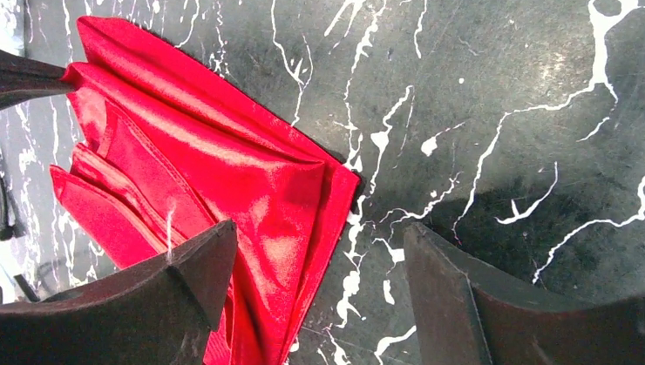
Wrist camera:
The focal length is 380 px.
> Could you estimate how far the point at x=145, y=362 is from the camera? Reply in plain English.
In camera coordinates, the point at x=145, y=362 has a depth of 8.0cm.
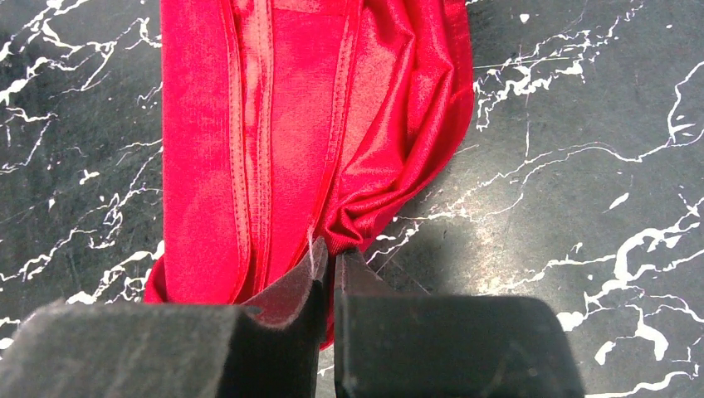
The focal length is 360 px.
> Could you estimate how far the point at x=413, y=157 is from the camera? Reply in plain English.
In camera coordinates, the point at x=413, y=157 has a depth of 17.2cm.
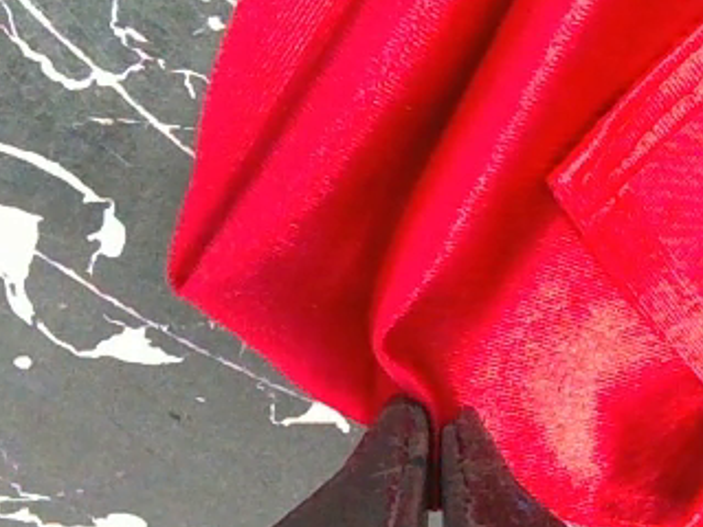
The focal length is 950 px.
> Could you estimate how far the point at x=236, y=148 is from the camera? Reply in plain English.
In camera coordinates, the point at x=236, y=148 has a depth of 14.0cm.
